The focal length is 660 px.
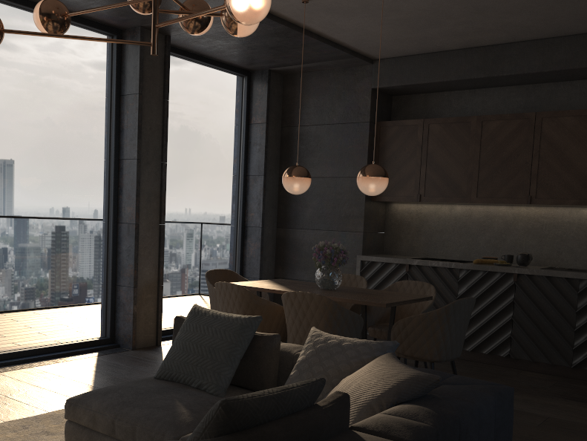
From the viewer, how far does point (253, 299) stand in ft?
15.1

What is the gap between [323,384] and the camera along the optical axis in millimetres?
2224

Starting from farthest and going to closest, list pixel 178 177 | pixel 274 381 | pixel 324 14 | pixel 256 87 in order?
pixel 256 87 → pixel 178 177 → pixel 324 14 → pixel 274 381

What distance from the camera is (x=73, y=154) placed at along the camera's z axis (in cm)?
589

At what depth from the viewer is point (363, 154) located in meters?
7.29

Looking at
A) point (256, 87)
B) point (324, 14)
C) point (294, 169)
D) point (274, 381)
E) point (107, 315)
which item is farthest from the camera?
point (256, 87)

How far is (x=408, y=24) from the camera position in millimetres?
5973

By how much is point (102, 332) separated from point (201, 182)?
6.60 feet

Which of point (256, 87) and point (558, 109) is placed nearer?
point (558, 109)

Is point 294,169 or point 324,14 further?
point 324,14

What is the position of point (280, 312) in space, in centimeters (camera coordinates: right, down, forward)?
(-10, 67, 472)

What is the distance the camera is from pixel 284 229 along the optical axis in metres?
7.88

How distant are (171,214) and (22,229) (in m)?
1.74

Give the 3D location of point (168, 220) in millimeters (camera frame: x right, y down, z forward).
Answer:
(-1309, 5, 6860)

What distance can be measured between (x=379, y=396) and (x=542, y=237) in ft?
14.9

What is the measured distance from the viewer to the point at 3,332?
17.5 feet

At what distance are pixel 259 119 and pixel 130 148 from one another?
198cm

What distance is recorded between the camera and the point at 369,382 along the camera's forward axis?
2.79m

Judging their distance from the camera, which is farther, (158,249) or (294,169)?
(158,249)

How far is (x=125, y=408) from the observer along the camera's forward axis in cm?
311

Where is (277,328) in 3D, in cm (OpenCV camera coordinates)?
(-12, 79, 475)

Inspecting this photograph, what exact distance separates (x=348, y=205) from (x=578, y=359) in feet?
9.29

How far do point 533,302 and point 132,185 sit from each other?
3879 mm
